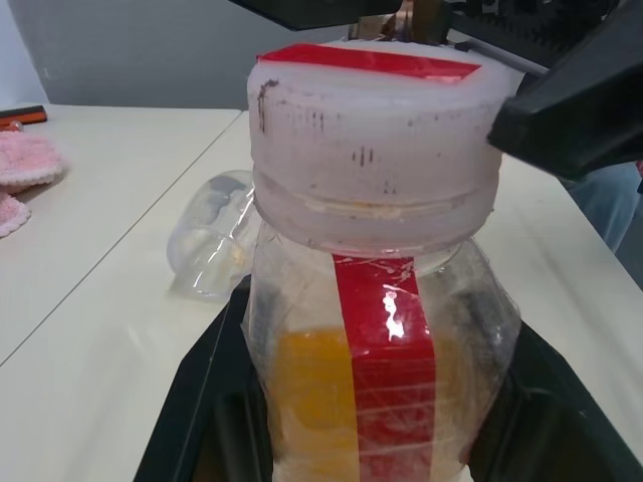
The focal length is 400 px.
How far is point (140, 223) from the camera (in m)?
0.340
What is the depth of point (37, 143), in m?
0.399
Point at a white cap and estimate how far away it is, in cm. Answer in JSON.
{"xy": [376, 165], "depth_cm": 5.3}
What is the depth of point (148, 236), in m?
0.323
